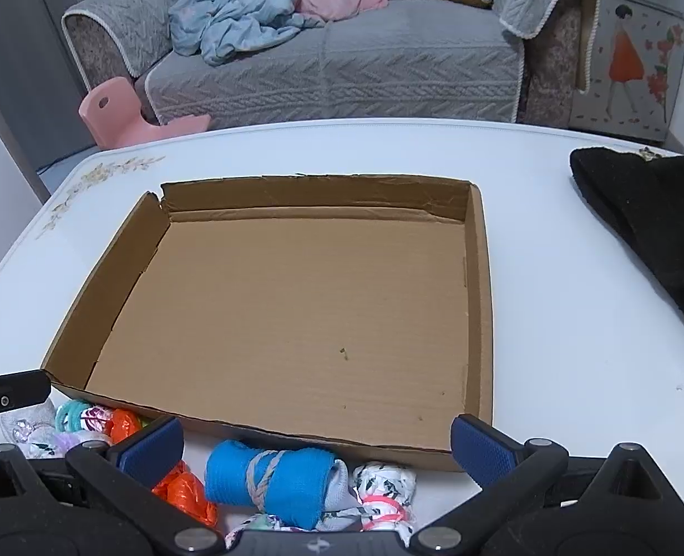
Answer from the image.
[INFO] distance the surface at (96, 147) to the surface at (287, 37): 1436 mm.
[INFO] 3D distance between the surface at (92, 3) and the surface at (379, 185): 1321 mm.
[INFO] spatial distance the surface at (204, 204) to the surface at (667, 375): 451 mm.
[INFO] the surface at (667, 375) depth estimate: 238 mm.
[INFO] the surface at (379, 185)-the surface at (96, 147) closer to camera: The surface at (379, 185).
